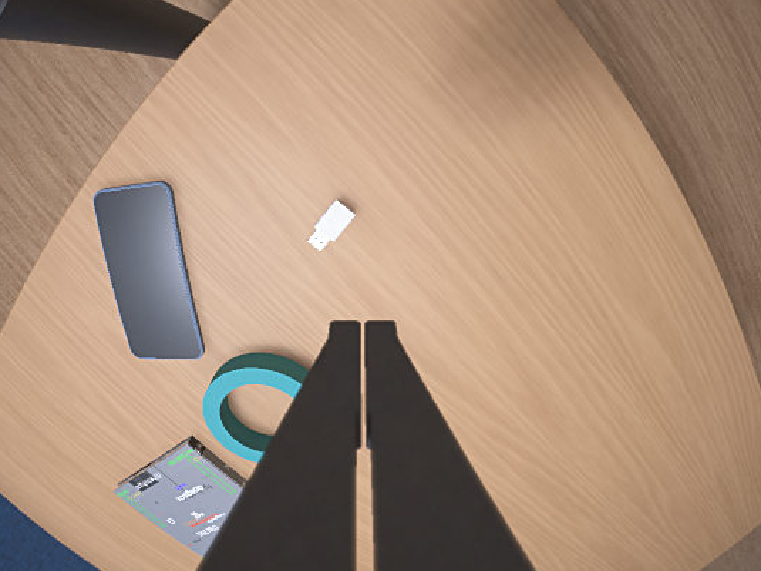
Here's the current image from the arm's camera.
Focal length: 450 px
How close are the fingertips to the roll of tape seen at (243, 373), distance-wise?
[A] 13 cm [B] 25 cm
B
How close are the fingertips to the phone seen at (148, 271), distance-wise?
[A] 48 cm [B] 15 cm [C] 27 cm [D] 8 cm
C
How close are the fingertips to the plug seen at (332, 224), distance-wise?
[A] 20 cm [B] 28 cm
A
How close are the fingertips to the point at (635, 242), distance-wise?
[A] 16 cm [B] 111 cm [C] 30 cm [D] 58 cm
C
